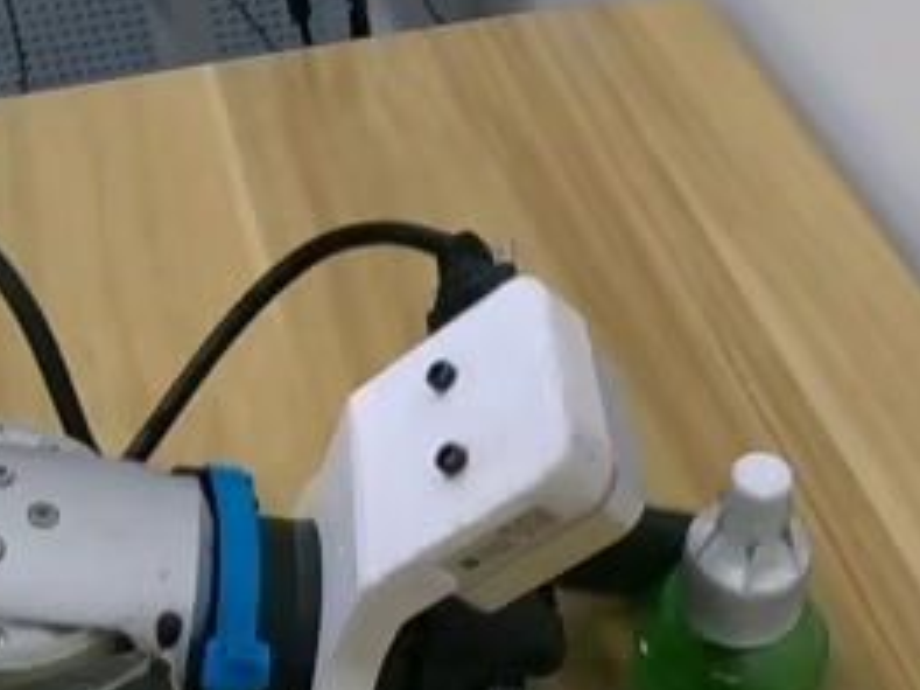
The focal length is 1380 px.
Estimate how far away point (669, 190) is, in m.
0.465
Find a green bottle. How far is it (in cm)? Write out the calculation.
Position in the image: (732, 642)
Edge pixels: (664, 588), (824, 628)
Size in pixels = √((824 - 664)² + (628 - 588)²) = 165 px
Physical size ≈ 3.8 cm
Distance = focal length · physical size / size in pixels = 1380 · 3.8 / 165 = 31.8 cm
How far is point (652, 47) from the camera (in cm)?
52.6
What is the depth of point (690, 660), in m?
0.312
